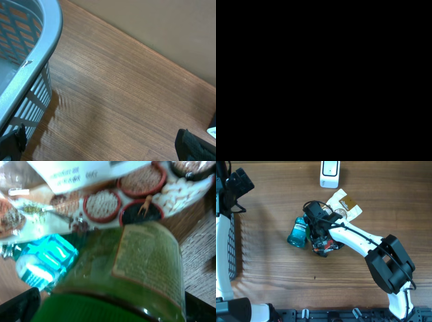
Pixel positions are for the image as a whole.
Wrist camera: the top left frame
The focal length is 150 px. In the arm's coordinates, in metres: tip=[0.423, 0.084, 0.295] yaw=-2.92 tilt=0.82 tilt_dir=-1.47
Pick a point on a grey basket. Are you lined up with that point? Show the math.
Grey basket: at (5, 70)
Going straight down, the gripper lands at: (82, 139)
Gap right in the image ~ -0.208 m
Gap up in the image ~ 0.166 m
Image right, in the arm's axes = (cos(yaw), sin(yaw)) = (cos(-2.92), sin(-2.92)) = (-0.976, -0.220)
Image up, in the arm's axes = (-sin(yaw), cos(yaw)) = (0.220, -0.976)
Move = gap right * image right + gap up * image up = -0.208 * (-0.976, -0.220) + 0.166 * (0.220, -0.976) = (0.240, -0.116) m
Goal = tip + move = (0.423, 0.084) + (0.240, -0.116) = (0.663, -0.032) m
Length of the move = sqrt(0.240**2 + (-0.116)**2) = 0.267 m
Lined up (within 0.02 m)? 0.267 >= 0.02, so no
